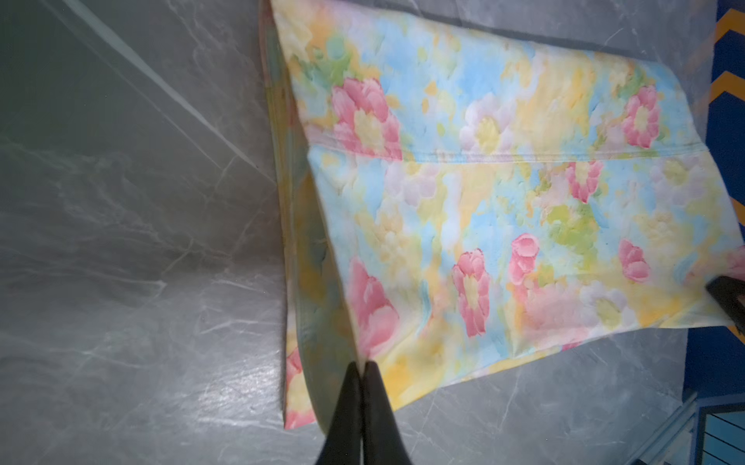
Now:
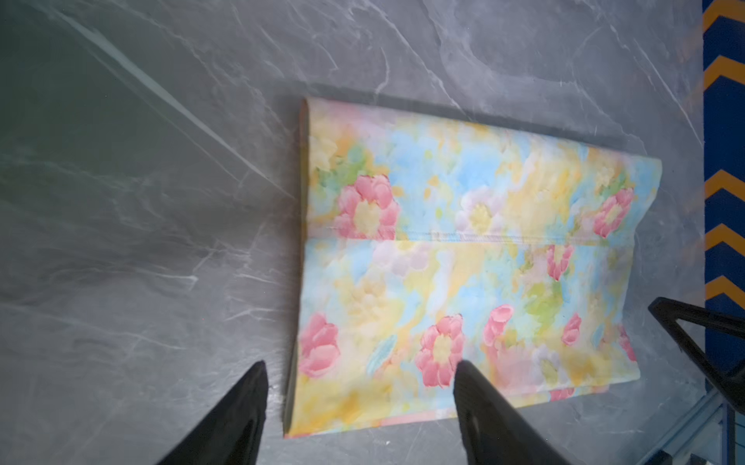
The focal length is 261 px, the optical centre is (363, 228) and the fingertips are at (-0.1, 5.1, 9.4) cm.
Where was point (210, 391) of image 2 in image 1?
[179, 416]
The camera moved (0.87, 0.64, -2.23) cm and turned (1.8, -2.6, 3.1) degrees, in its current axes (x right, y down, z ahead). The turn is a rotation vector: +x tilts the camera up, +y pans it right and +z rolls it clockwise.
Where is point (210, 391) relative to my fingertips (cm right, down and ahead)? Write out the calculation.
Same point in image 1: (179, 416)
Lens distortion: small
Corrected for the turn = (179, 416) rotated by (-1.8, 2.6, -3.1) degrees = (203, 432)
Shift in y = 432 - 391 = 41 px
Pixels from centre = 432 - 228 = 204 px
Depth = (focal length * move down - pixels from centre * move ahead) / shift = (261 * 0.64 - 204 * (-2.23)) / 41 = (167.04 - (-454.92)) / 41 = 621.96 / 41 = 15.2 cm
Right of the camera ~ -8.9 cm
Down from the camera ~ 8.9 cm
From the fingertips = (right, down, depth) - fingertips = (-8.9, 8.9, 15.2) - (-0.1, 5.1, 9.4) = (-8.8, 3.8, 5.8) cm
Between the fingers? no
